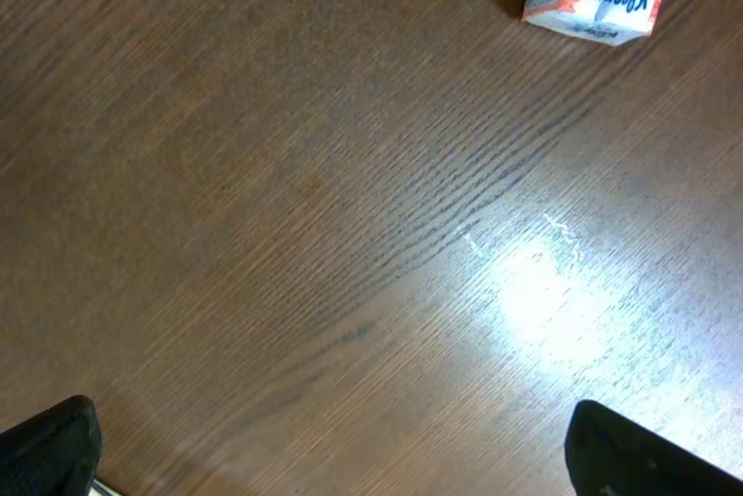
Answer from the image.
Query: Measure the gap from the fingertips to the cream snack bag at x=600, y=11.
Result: 0.208 metres.
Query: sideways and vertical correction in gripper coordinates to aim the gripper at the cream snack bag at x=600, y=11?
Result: Right 0.114 metres, up 0.078 metres.
